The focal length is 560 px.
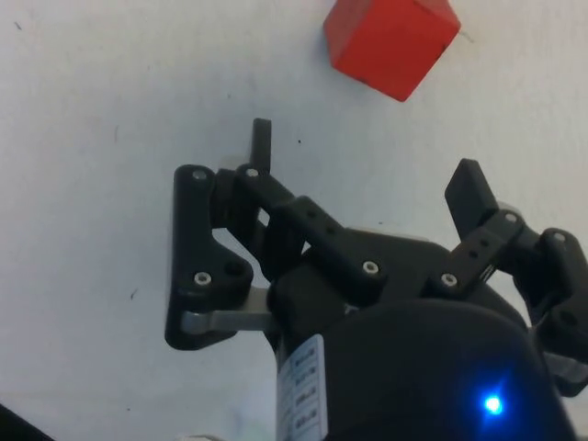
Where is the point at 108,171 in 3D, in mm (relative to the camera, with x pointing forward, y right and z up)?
(396, -132, 42)

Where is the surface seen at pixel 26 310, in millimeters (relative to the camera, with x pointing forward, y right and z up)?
(504, -241, -72)

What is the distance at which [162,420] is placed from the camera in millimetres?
663

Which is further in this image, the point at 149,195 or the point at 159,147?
the point at 149,195

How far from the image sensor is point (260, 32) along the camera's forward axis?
12.93 inches

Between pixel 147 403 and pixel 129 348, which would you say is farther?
pixel 147 403

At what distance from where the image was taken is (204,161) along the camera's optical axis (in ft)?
1.289

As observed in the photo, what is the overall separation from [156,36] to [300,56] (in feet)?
0.280

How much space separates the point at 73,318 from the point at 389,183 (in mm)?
312

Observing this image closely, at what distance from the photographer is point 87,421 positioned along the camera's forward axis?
0.657m

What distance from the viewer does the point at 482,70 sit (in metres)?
0.354

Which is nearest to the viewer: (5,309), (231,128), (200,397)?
(231,128)

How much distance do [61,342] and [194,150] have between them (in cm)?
27.3

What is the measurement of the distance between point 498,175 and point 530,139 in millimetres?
36

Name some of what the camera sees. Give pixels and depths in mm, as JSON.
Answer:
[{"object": "red cube", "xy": [392, 40], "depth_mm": 281}]

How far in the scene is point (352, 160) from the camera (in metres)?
0.399

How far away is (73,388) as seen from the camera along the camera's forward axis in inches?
23.69

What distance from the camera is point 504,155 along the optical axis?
40.4cm
